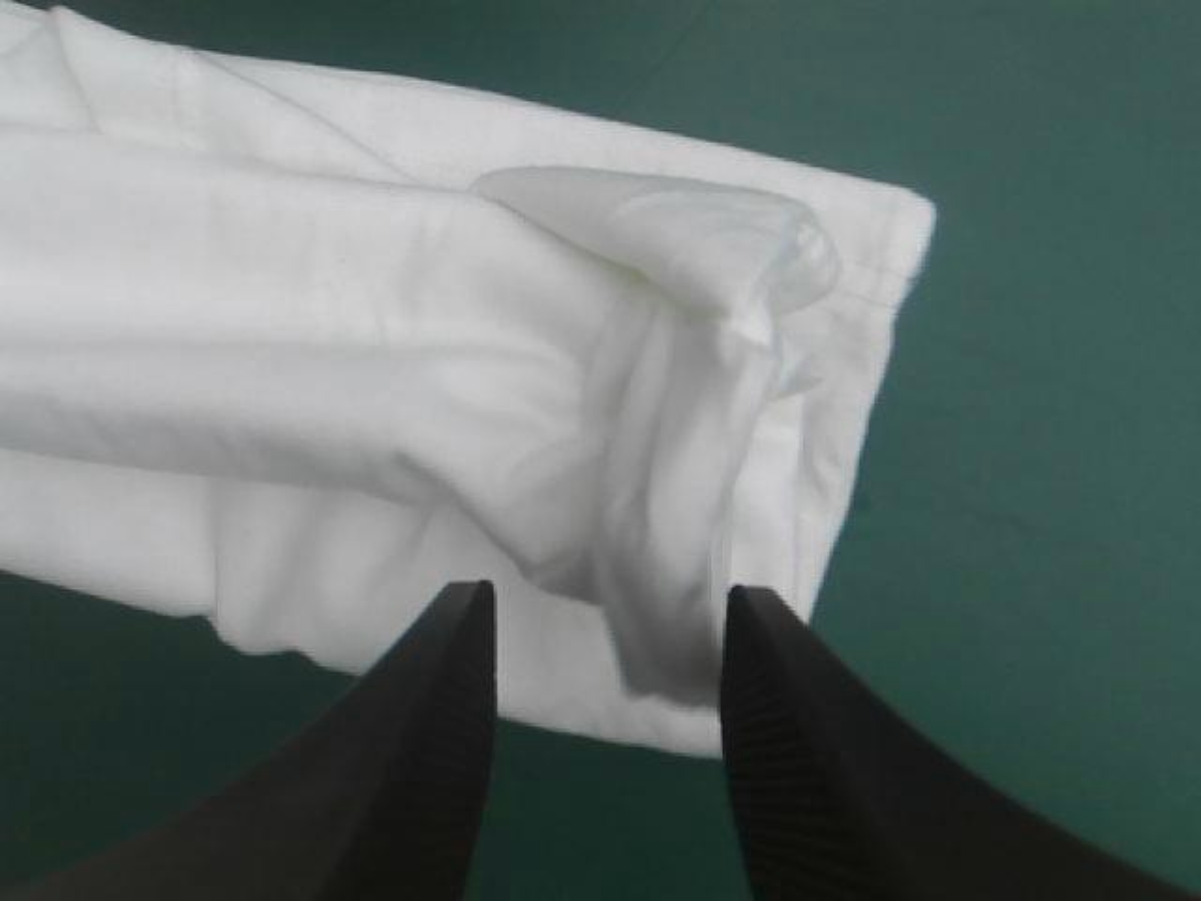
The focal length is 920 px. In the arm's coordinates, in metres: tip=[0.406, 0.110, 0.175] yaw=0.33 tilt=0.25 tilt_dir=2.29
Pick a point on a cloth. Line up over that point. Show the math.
Cloth: at (357, 338)
Going straight down, the gripper lands at: (643, 488)
Error right in the picture ≈ -0.059 m
Error up in the picture ≈ 0.036 m
Picture right, in the arm's axes = (cos(yaw), sin(yaw)) = (cos(0.33), sin(0.33)) = (0.946, 0.324)
Picture up, in the arm's axes = (-sin(yaw), cos(yaw)) = (-0.324, 0.946)
Move = error right · picture right + error up · picture up = -0.059 · (0.946, 0.324) + 0.036 · (-0.324, 0.946) = (-0.067, 0.015) m
New position = tip + move = (0.406, 0.110) + (-0.067, 0.015) = (0.339, 0.125) m
Length of the move = √((-0.067)² + 0.015²) = 0.069 m
Already lined up (within 0.02 m)? 0.069 ≥ 0.02, so no
